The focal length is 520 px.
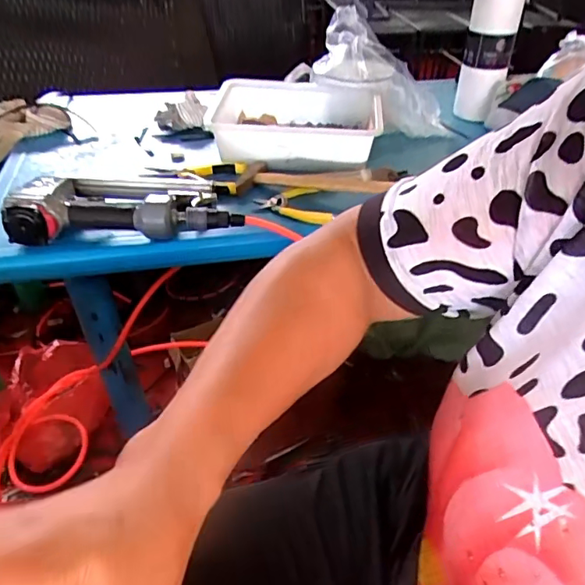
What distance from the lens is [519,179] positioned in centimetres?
24.9

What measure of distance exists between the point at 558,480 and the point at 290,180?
621 millimetres

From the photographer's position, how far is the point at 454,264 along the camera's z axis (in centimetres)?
27.4

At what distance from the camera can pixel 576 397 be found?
0.211 meters

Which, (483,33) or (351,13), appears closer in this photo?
(483,33)

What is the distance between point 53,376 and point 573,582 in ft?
3.402

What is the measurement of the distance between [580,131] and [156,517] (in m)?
0.237

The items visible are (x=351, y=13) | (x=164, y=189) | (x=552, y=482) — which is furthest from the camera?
(x=351, y=13)

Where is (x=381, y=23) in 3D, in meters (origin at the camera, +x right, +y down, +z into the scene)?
(0.309, -0.941, 1.799)

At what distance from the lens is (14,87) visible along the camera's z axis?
1.350 m

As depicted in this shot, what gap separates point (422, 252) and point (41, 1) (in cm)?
161.8

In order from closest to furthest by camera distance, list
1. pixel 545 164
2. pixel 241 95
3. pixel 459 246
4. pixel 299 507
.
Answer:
pixel 545 164 < pixel 459 246 < pixel 299 507 < pixel 241 95

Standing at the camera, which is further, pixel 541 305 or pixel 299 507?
pixel 299 507

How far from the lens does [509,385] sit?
252 millimetres

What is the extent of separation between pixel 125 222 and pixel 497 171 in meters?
0.508

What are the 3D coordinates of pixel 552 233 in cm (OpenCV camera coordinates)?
(12.1, -2.7, 23.9)

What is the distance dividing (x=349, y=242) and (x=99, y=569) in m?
0.213

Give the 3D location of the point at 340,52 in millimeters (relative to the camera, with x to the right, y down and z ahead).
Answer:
(91, -453, 974)

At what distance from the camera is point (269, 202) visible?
2.429ft

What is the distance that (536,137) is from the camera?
24.5 cm

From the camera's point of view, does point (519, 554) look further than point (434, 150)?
No

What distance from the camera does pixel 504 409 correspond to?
0.244m

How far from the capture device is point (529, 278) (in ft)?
0.819
